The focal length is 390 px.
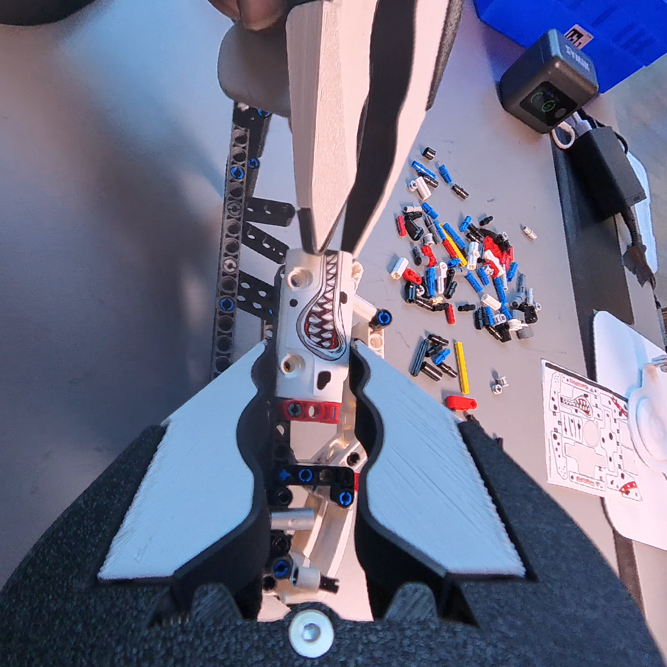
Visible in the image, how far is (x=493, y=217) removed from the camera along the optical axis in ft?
1.26

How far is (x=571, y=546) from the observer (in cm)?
6.5

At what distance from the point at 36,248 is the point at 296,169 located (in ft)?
0.43

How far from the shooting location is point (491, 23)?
0.50 meters

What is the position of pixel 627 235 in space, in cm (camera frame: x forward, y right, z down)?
(53.4, 36.8, -11.6)

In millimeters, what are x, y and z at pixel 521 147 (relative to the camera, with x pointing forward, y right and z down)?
(455, 196, -191)

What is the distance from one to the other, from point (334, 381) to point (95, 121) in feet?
0.64

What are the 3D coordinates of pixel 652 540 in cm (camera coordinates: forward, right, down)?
(34.5, 28.8, 19.2)

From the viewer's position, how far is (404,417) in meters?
0.10

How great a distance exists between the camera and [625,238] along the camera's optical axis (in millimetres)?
530

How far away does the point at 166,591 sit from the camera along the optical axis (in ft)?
0.18

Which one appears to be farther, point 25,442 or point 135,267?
point 135,267

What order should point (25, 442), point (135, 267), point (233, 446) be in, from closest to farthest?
1. point (233, 446)
2. point (25, 442)
3. point (135, 267)

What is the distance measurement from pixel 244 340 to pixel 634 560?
1.261ft

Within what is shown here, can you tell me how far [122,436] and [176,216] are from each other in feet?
0.40

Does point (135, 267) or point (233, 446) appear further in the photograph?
point (135, 267)

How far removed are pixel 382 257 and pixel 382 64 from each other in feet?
0.47

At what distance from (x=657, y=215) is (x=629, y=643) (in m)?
3.42

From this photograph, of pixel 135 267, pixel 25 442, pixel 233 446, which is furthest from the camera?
pixel 135 267

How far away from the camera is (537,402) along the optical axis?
330 millimetres

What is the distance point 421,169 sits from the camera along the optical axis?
0.34 m

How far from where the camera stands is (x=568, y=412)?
0.34 metres
